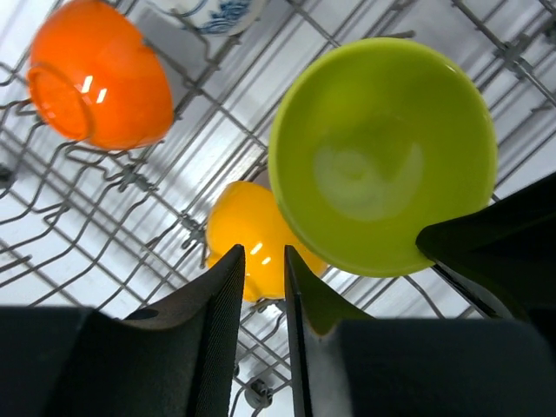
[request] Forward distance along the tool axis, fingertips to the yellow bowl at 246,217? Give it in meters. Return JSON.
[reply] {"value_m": 0.072}
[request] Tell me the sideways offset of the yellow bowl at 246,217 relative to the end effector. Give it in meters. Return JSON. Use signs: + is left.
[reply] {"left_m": 0.017}
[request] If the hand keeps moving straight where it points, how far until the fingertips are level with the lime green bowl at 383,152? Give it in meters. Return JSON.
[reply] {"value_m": 0.072}
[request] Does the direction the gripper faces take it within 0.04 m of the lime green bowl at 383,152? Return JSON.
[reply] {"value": false}
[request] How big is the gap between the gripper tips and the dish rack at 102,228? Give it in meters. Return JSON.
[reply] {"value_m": 0.303}
